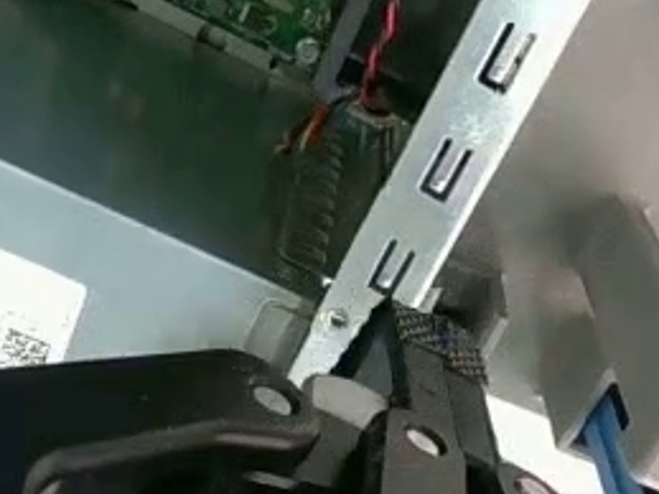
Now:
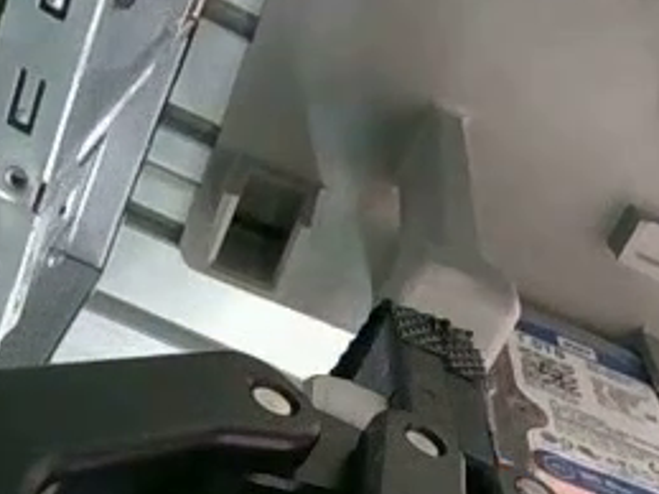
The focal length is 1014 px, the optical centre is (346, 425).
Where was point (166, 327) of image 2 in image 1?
hidden
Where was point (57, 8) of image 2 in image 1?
[437, 191]
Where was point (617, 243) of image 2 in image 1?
out of view
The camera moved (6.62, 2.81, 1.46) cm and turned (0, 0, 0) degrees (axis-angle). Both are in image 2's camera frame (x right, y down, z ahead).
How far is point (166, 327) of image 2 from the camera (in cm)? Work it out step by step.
In image 1: hidden, so can't triangulate
Depth by eye ~ 39.8 cm
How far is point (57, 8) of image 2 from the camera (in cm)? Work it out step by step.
In image 1: (437, 191)
Lens distortion: small
Corrected for the turn = (437, 191) rotated by (0, 0, 0) degrees = (437, 191)
Shift in x = 437 - 57 = 380 px
Pixels from centre = 437 - 346 = 91 px
Depth = (focal length * move right - pixels from centre * move ahead) / shift = (1014 * 6.62 - 91 * 1.46) / 380 = (6712.68 - 132.86) / 380 = 6579.82 / 380 = 17.3 cm
